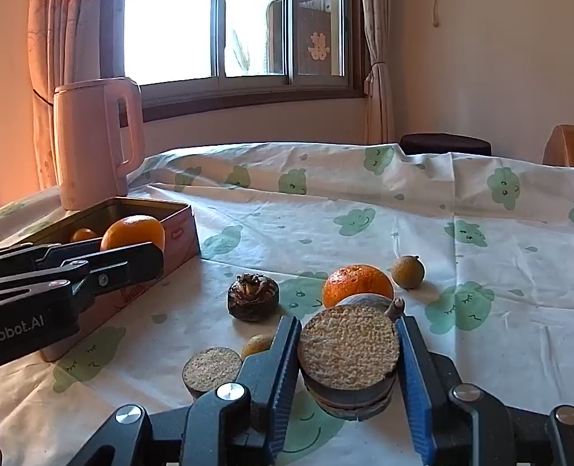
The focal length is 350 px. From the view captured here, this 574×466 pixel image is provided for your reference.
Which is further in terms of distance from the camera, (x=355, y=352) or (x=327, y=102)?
(x=327, y=102)

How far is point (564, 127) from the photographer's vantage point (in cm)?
106.2

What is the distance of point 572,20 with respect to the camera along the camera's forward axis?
4.491 feet

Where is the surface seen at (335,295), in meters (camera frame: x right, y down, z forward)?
(0.030, 0.039, 0.214)

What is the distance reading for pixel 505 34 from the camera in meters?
1.746

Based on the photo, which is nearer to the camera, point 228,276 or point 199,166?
point 228,276

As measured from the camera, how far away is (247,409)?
7.6 cm

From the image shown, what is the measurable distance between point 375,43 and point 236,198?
2.141 m

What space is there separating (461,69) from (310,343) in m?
2.601

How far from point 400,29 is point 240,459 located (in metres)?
2.830

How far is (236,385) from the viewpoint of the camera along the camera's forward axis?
0.082m

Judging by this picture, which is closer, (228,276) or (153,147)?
(228,276)

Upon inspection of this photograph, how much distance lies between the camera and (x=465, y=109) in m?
2.148

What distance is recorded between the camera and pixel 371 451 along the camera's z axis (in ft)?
0.430

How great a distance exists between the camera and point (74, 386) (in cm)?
17.5

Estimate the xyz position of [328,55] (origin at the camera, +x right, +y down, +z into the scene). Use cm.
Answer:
(24.8, -123.8, 217.8)

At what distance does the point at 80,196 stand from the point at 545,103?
2.527m

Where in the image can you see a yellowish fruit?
(258, 345)
